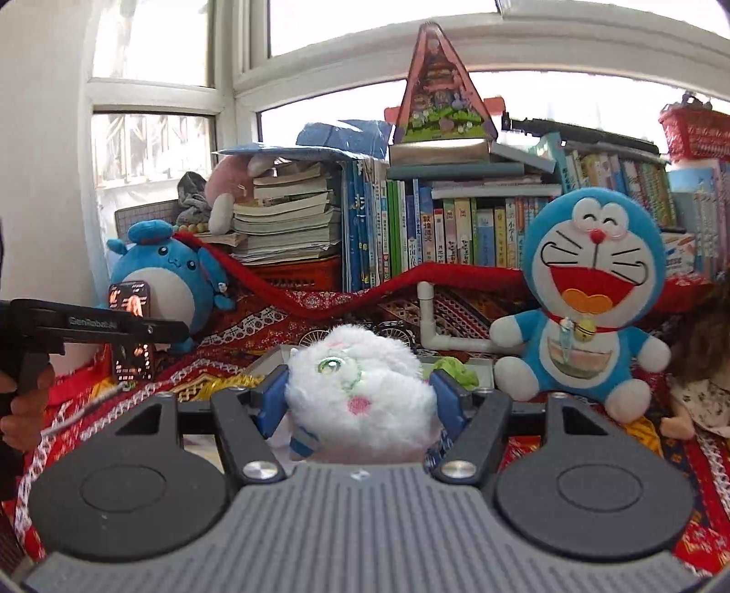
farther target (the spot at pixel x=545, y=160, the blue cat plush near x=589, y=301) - the spot at pixel x=545, y=160
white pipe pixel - x=429, y=319
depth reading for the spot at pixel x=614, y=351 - 11 inches
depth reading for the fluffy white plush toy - 5 inches
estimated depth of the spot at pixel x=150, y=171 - 24 inches
